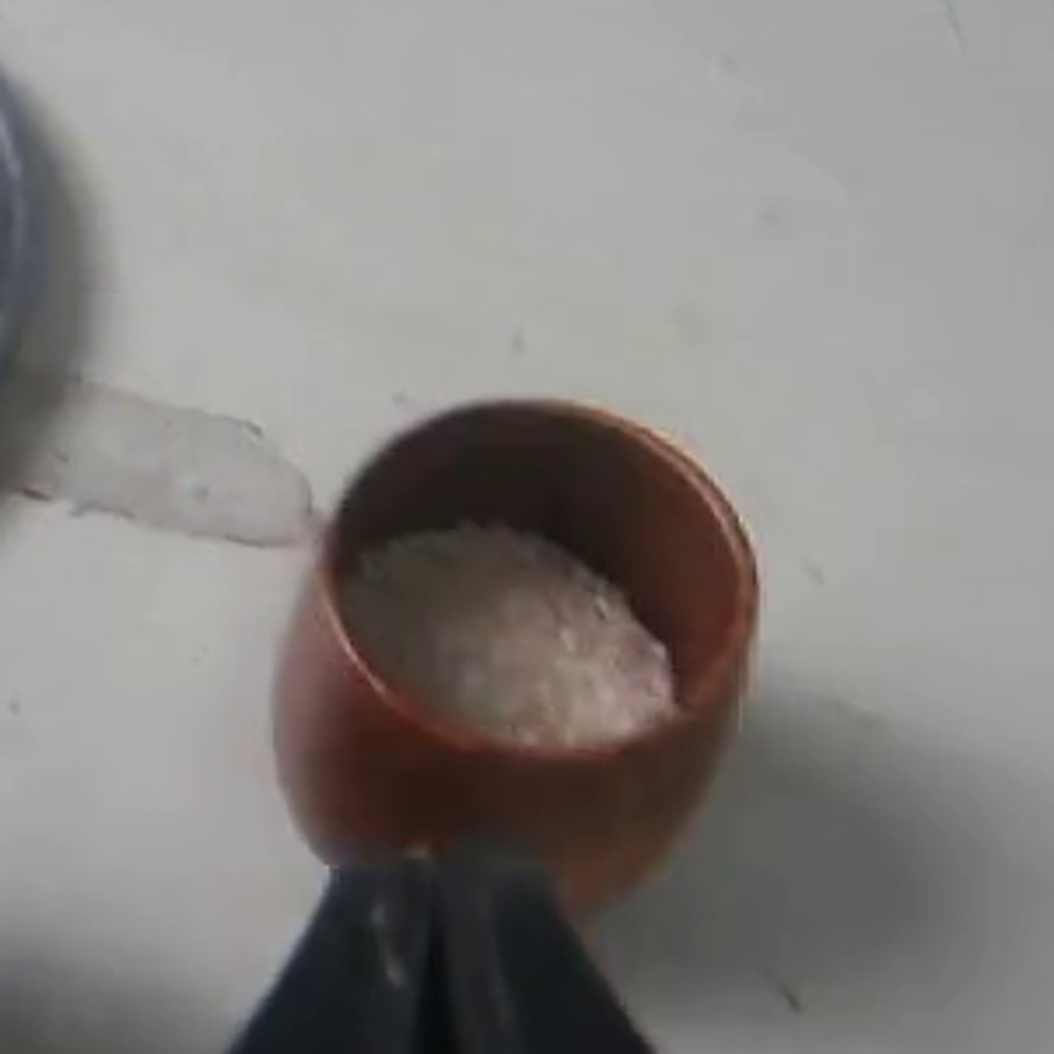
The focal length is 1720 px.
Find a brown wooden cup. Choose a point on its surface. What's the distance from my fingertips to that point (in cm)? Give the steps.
Where the fingertips would meet: pixel (443, 972), depth ≈ 12.0 cm
Brown wooden cup: pixel (379, 775), depth ≈ 25.0 cm
Ahead = object depth − fingertip depth = 25.0 − 12.0 = 13.0 cm
Right of the fingertips ≈ -1.0 cm
Down from the fingertips ≈ 0.6 cm
Straight-line distance = √(ahead² + right² + down²) = √(13.0² + (-1.0)² + 0.6²) = 13.1 cm
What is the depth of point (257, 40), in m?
0.42
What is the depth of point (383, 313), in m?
0.38
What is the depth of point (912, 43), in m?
0.45
